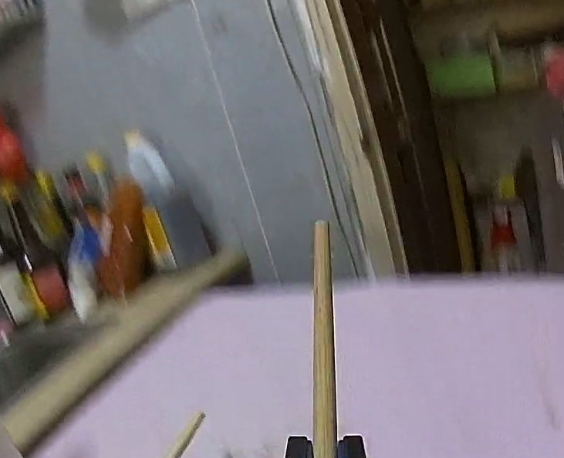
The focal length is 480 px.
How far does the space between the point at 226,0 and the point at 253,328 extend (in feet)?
1.723

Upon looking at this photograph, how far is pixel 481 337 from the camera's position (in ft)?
1.128

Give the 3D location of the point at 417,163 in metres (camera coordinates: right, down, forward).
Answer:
(0.373, -0.195, 1.297)

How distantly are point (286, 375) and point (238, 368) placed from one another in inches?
2.20

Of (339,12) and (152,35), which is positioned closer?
(339,12)

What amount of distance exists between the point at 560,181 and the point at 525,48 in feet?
2.960

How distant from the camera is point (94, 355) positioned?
56.2cm

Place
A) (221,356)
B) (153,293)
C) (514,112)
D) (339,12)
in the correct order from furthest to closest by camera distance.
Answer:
(514,112) > (153,293) > (339,12) > (221,356)

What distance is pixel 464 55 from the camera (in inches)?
65.21

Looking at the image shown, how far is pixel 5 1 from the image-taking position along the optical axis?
0.753 meters

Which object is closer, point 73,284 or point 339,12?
point 339,12

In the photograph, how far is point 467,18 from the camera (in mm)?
1665

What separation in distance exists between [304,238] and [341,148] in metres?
0.164

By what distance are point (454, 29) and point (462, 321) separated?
66.31 inches

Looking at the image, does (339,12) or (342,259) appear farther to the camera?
(342,259)

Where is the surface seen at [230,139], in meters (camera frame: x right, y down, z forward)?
(-0.086, -0.149, 0.778)

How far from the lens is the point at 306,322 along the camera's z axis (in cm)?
45.3

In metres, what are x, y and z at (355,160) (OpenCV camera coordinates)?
(0.110, -0.106, 0.719)

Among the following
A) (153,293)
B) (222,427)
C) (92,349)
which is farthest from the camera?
(153,293)

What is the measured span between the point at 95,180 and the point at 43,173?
191 mm

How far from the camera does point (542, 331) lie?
0.326 meters

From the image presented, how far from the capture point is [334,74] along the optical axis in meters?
0.689

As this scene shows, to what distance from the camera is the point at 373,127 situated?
2.378 feet
